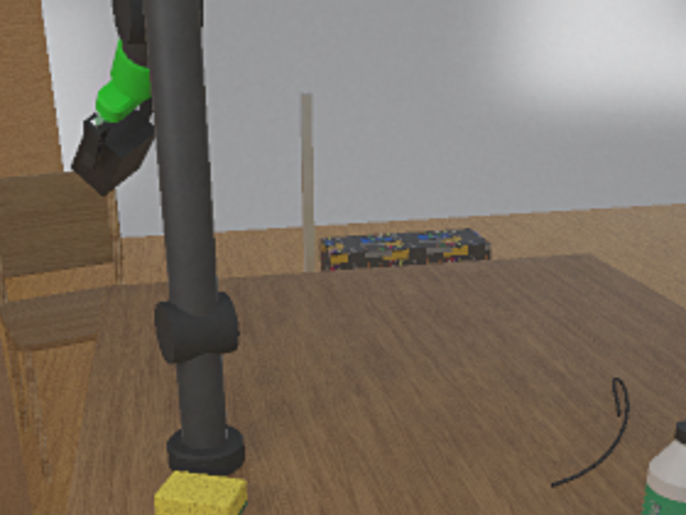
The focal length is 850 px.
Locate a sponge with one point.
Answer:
[202,501]

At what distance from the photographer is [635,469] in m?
1.04

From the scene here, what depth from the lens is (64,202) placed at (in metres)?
2.71

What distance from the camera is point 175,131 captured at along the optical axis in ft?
2.99

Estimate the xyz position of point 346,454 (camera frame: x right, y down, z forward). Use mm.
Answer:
(4, 254, 1073)

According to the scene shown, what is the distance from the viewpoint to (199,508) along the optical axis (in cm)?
90.4

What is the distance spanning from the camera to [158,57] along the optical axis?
2.936 feet

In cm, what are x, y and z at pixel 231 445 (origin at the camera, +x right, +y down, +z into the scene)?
(-13.9, 23.2, 102.6)

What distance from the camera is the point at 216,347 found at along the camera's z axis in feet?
3.23

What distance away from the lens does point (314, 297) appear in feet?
5.52

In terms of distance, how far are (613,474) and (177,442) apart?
21.21 inches

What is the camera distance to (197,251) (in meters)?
0.95
